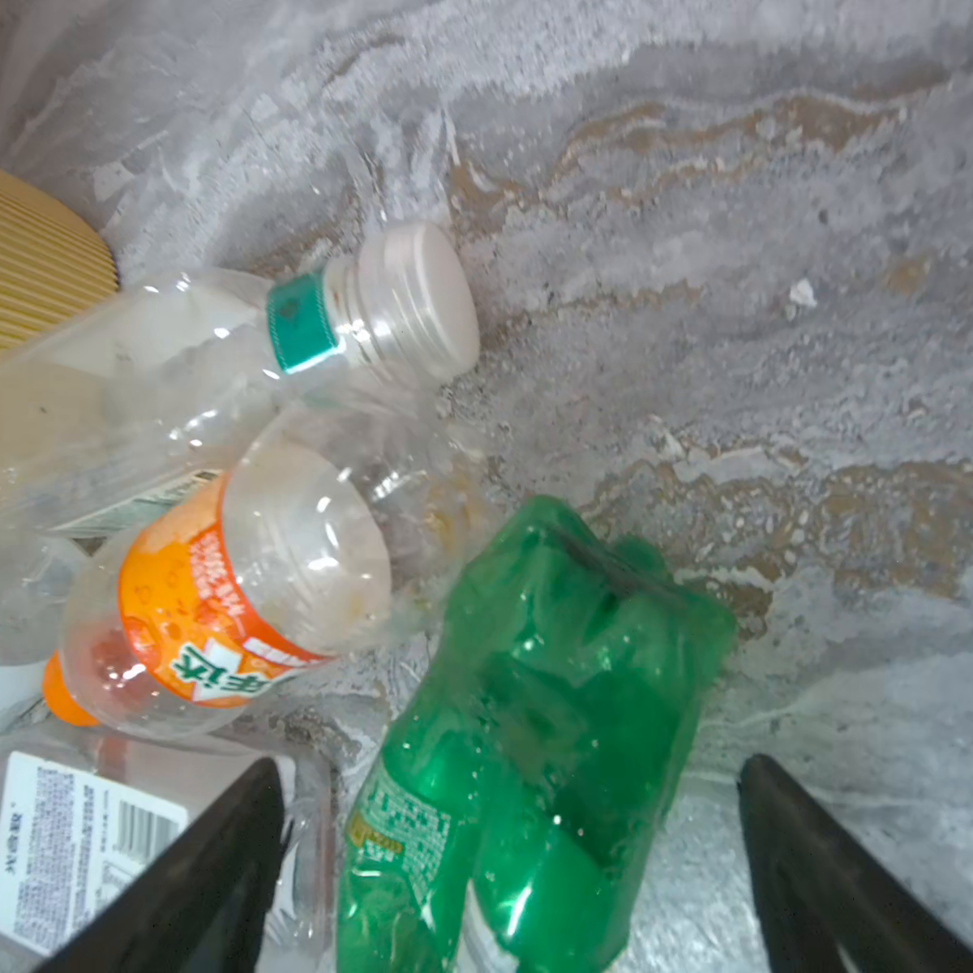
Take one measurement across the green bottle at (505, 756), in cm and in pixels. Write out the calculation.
Physical size ≈ 6.4 cm
Edges: (399, 718), (663, 814)
Apparent size = √((663 - 399)² + (814 - 718)²) = 281 px
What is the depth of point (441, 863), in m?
0.12
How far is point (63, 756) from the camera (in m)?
0.18
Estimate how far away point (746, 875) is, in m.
0.12
